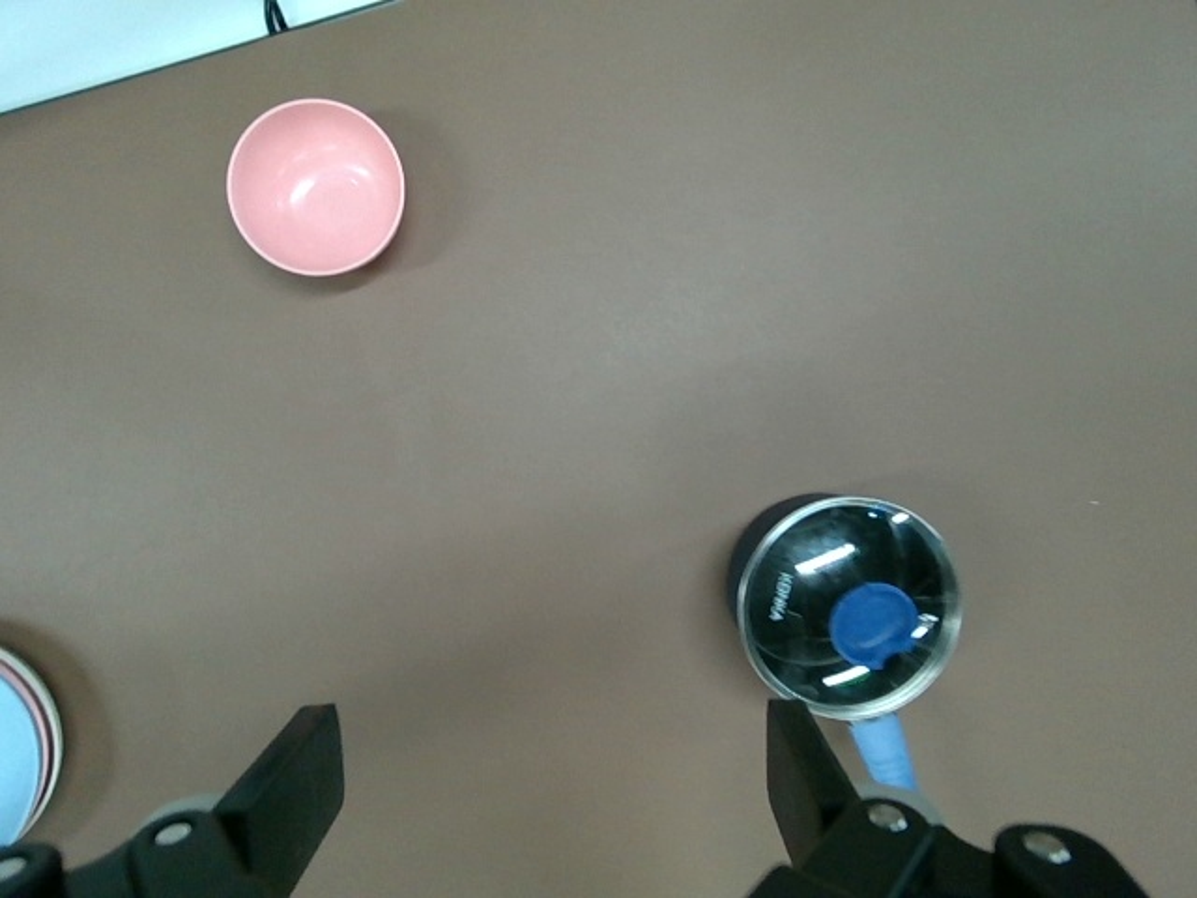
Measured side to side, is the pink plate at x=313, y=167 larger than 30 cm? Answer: no
